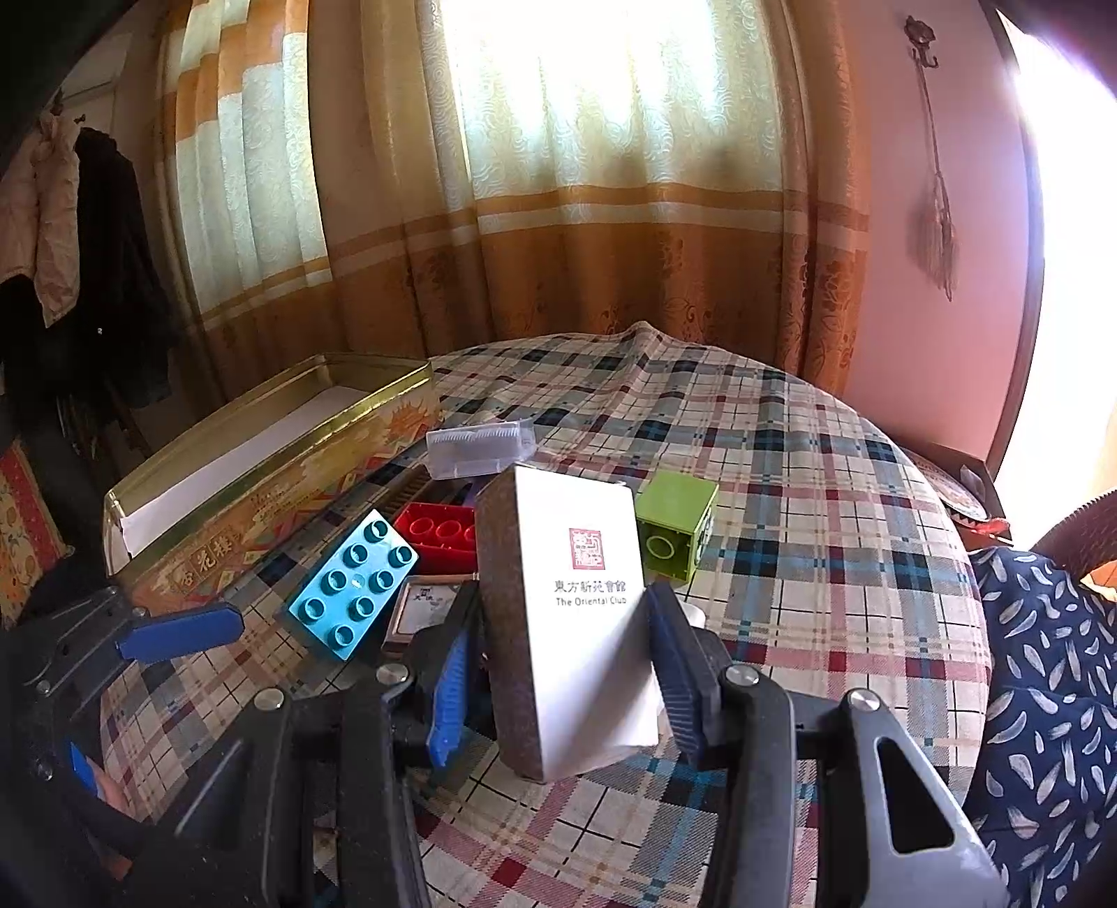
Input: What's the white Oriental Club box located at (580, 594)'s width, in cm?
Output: Around 4.2 cm across.
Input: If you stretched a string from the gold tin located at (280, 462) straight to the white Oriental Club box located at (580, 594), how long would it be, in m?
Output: It comes to 0.209 m.
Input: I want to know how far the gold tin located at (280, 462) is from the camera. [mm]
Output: 213 mm.
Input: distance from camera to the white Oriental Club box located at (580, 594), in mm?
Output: Approximately 99 mm.
